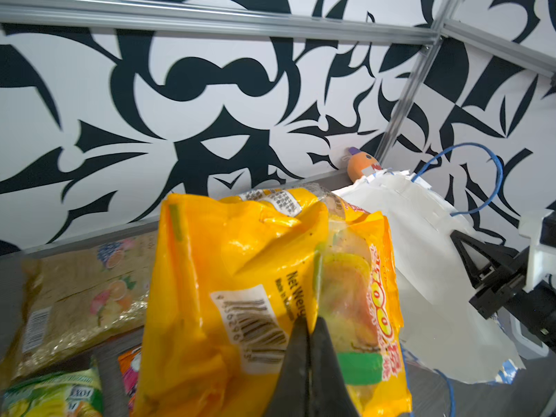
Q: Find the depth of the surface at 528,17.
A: The depth is 45.0 centimetres.
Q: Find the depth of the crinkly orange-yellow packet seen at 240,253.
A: The depth is 10.4 centimetres.
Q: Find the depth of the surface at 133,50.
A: The depth is 41.4 centimetres.
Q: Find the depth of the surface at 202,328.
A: The depth is 9.4 centimetres.
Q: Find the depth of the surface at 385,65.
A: The depth is 66.7 centimetres.
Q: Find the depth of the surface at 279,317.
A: The depth is 9.4 centimetres.
